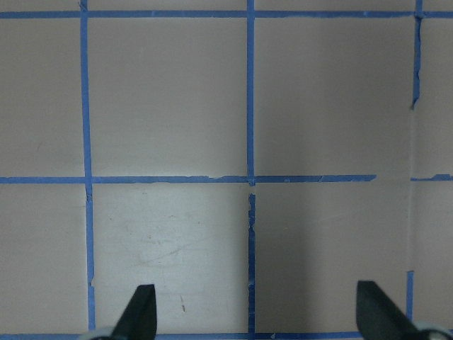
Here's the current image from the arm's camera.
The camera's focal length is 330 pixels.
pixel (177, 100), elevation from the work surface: 0.000 m
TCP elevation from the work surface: 0.330 m
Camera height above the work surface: 0.487 m
